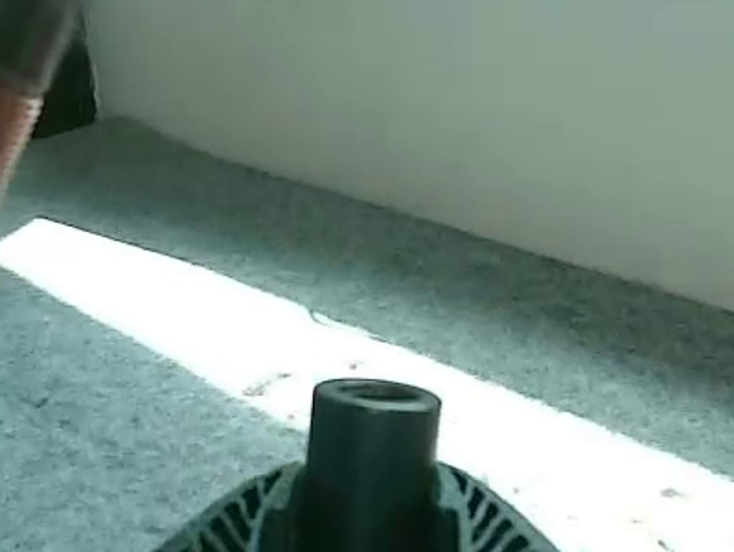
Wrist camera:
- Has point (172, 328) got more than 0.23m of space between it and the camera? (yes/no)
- Yes
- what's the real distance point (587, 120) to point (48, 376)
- Approximately 0.32m
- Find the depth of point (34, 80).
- Approximately 0.12m
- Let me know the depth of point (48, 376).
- Approximately 0.40m
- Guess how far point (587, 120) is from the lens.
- Approximately 0.48m
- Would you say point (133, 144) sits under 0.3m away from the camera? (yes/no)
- No
